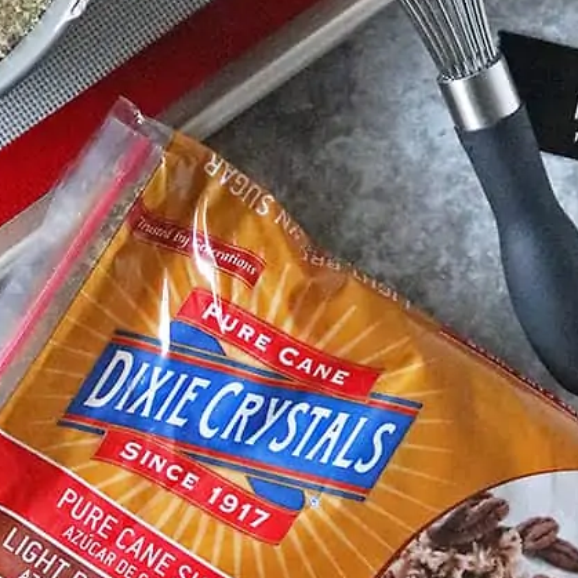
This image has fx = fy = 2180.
How far does the dixie crystals logo at (x=246, y=403) extend at its longest?
Answer: 3.8 inches
Tell me the distance from the viewpoint to the dixie crystals logo at (x=246, y=403).
Answer: 26.3 inches
